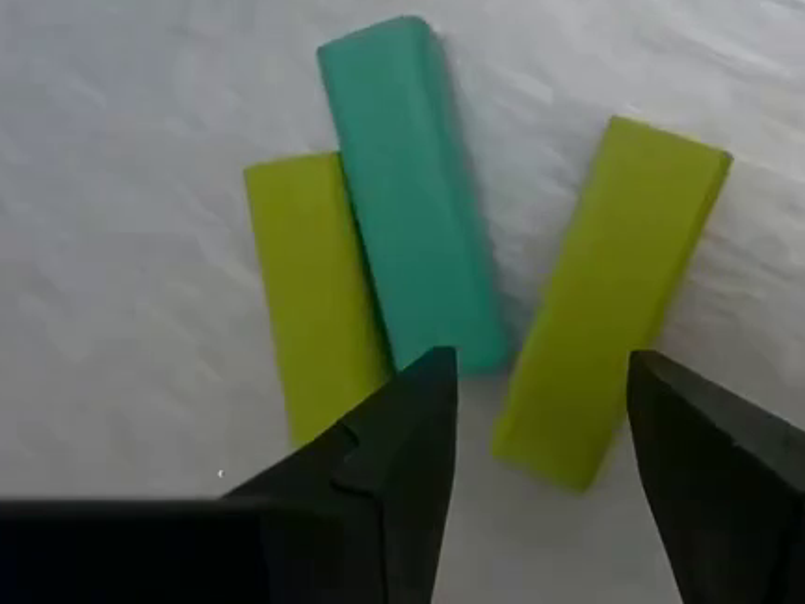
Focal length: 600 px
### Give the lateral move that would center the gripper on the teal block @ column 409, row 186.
Left by 2.9 cm

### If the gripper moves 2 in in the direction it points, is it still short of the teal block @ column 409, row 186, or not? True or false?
False

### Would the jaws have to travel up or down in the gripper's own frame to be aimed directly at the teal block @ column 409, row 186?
Up

